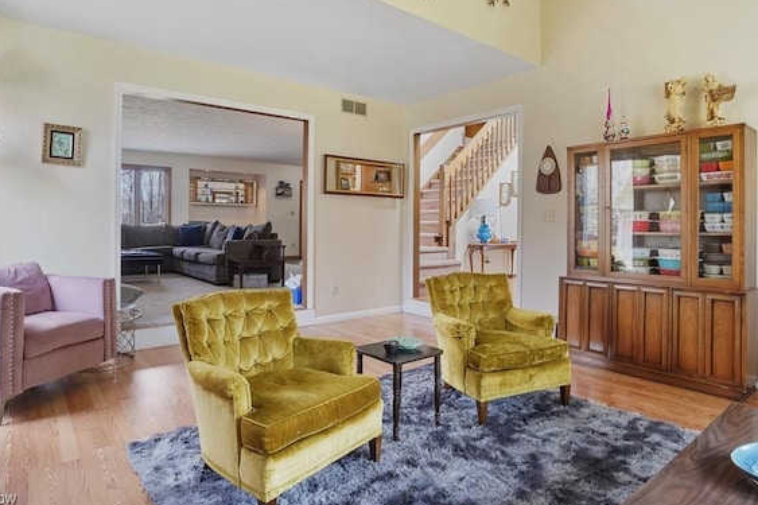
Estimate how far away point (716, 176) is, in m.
3.159
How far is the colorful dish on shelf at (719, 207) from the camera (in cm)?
317.6
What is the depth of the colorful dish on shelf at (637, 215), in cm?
362.9
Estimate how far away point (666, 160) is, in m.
3.430
